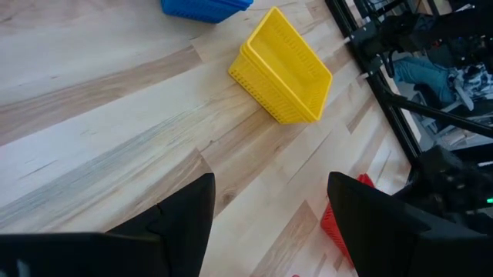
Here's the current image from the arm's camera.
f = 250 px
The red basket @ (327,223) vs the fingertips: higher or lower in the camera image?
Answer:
In the camera image, the red basket @ (327,223) appears lower than the fingertips.
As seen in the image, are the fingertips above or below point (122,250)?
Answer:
The fingertips appear above point (122,250) in the image.
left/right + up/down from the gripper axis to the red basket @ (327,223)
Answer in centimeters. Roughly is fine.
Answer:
You'd move 12 cm to the right and 22 cm down.
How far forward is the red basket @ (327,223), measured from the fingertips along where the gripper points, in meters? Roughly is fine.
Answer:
0.25 m from the fingertips.
